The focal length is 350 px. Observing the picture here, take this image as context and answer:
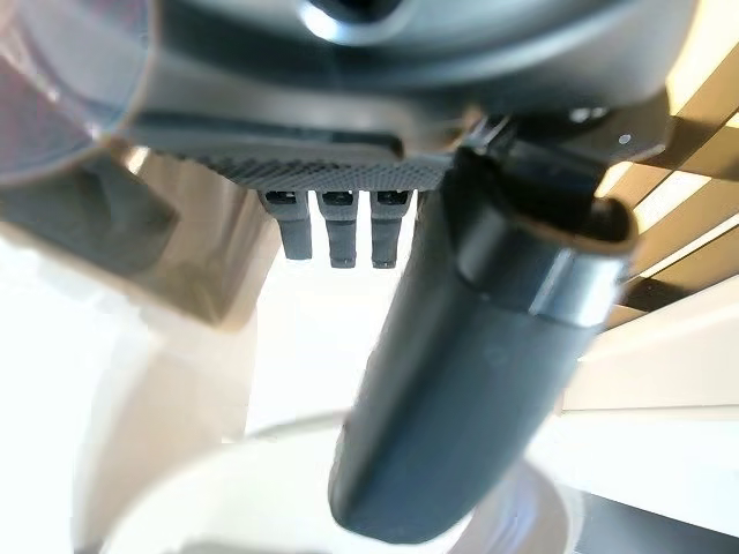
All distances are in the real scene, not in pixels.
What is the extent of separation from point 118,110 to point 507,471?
92 mm

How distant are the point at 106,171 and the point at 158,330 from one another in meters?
0.076

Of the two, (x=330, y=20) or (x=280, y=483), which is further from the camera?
(x=280, y=483)

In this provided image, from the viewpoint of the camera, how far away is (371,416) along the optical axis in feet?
0.234

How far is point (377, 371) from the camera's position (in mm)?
68

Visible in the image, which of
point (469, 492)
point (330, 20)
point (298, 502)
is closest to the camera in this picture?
point (330, 20)

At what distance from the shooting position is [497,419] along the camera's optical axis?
6.3 cm

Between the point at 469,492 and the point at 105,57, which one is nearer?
the point at 105,57

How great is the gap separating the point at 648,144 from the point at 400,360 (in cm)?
5.1

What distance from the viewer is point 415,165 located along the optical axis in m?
0.069

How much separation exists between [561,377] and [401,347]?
2.8 cm

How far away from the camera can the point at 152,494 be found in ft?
0.488

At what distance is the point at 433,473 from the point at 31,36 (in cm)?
8.9

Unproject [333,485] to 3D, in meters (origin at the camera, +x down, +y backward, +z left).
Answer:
(0.048, -0.087, 0.011)

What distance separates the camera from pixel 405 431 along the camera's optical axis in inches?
2.64

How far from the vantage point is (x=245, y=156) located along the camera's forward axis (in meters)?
0.062

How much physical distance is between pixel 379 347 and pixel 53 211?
138 mm

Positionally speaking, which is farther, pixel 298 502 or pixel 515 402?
pixel 298 502

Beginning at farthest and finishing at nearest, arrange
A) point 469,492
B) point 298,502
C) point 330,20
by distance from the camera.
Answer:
point 298,502
point 469,492
point 330,20

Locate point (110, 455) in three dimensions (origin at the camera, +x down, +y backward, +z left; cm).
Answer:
(7.0, -15.1, 11.4)

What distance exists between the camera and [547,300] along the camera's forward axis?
5.0cm

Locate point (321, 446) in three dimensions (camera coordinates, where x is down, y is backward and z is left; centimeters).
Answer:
(6.4, -14.6, 2.4)

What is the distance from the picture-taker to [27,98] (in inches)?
4.23
